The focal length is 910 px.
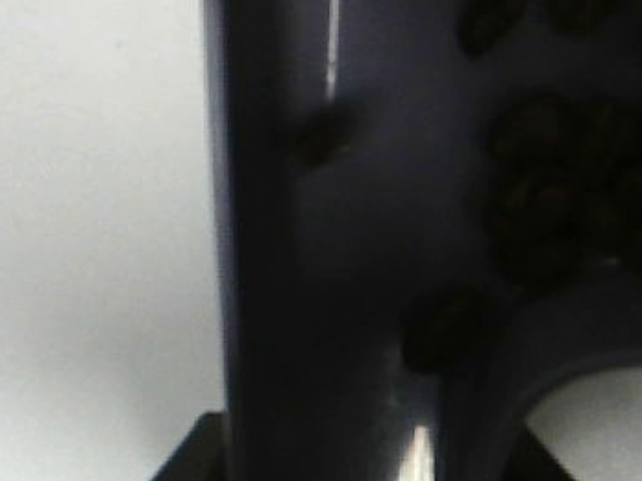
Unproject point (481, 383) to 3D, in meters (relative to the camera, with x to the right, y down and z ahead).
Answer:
(0.021, 0.019, 0.118)

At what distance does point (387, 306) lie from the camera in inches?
4.58

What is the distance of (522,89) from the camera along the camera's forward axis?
4.28 inches

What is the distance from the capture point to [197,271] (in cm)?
11.6

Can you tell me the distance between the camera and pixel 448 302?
0.116m

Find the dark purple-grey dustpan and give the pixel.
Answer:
(330, 208)

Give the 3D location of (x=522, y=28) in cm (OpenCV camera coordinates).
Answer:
(2.4, -2.5, 10.7)

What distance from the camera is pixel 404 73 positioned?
109 mm

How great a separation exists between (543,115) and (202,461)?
2.22 inches

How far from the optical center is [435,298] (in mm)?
116

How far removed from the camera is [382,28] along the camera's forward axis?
10.8cm

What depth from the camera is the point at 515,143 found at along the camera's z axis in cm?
11.0
